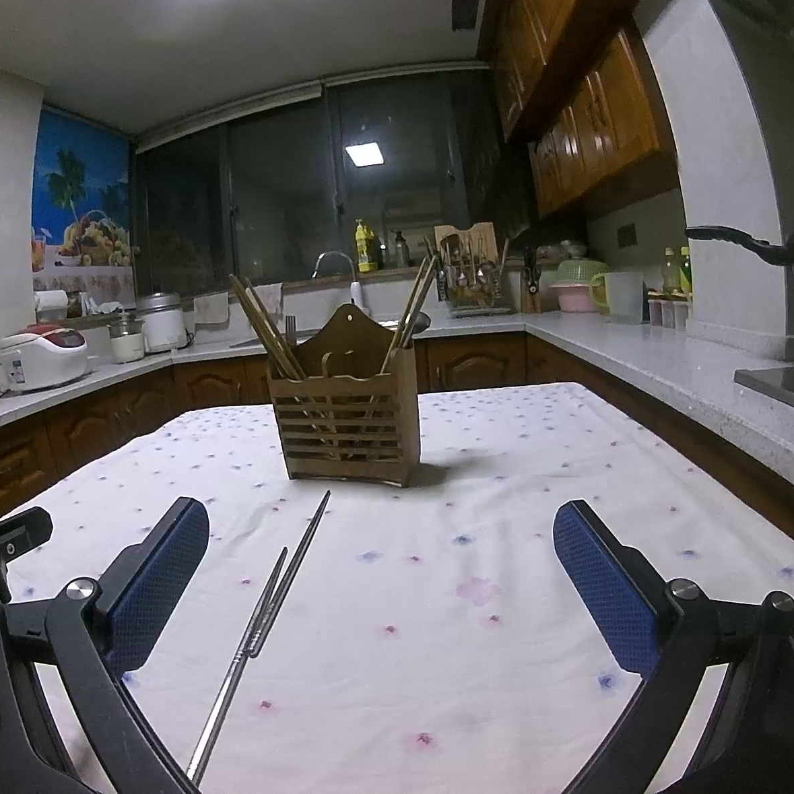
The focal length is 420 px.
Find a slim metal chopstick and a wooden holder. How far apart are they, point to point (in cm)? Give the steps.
Slim metal chopstick: pixel (270, 601), depth ≈ 24.7 cm
Wooden holder: pixel (349, 421), depth ≈ 41.2 cm
Gap across the image ≈ 11.7 cm
Depth gap = 41.2 - 24.7 = 16.5 cm
Distance = sqrt(gap across the image^2 + depth gap^2) = sqrt(11.7^2 + 16.5^2) = 20.2 cm
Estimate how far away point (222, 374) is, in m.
1.57
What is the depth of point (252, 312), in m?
0.43
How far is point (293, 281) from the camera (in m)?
2.18
